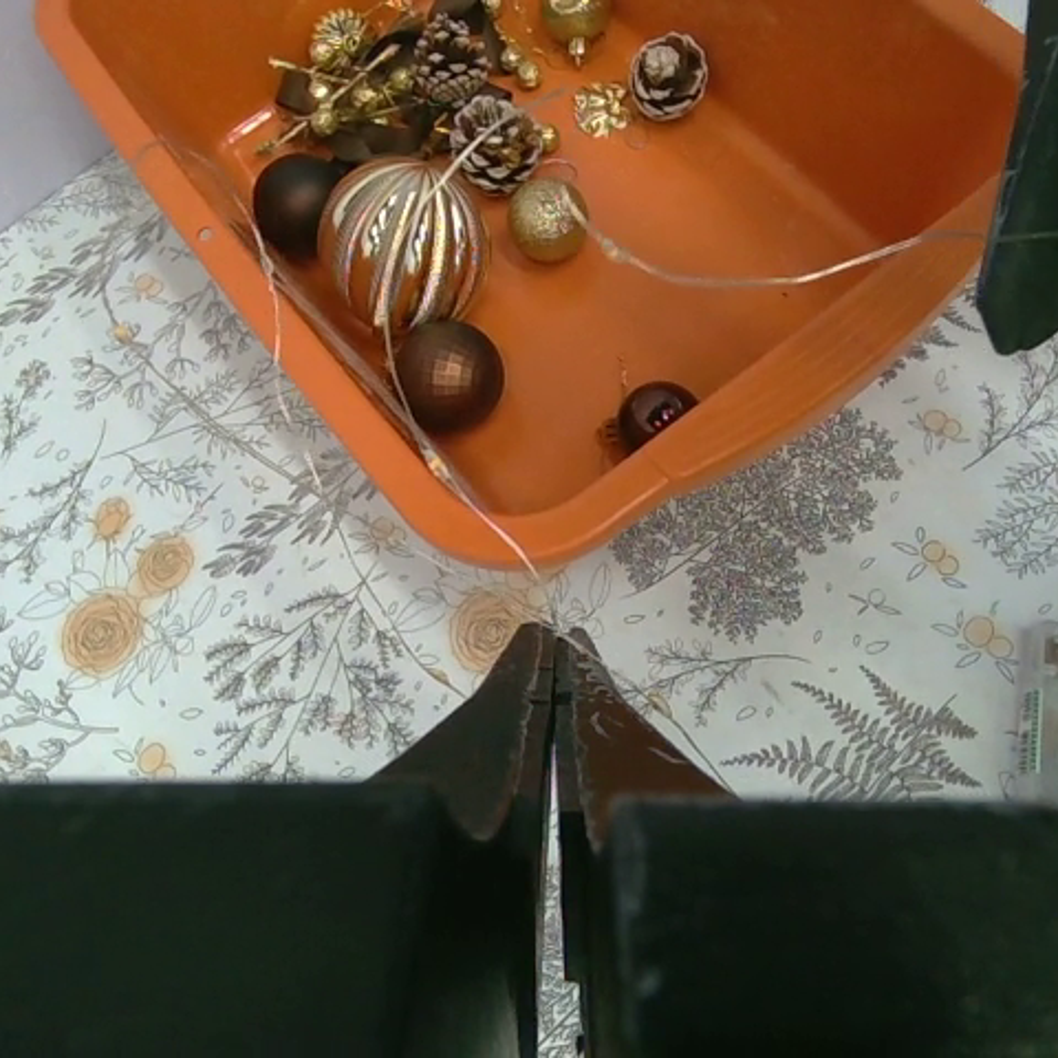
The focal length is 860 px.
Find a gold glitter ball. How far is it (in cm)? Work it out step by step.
Position in the image: (547, 214)
Edges: (548, 179), (548, 263)
Size in the image = 263 - 179 = 84 px
True size ≈ 3.7 cm
Distance = focal length × true size / size in the image = 860 × 3.7 / 84 = 37.9 cm
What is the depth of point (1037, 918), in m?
0.03
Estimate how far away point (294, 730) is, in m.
0.36
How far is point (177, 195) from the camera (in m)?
0.33
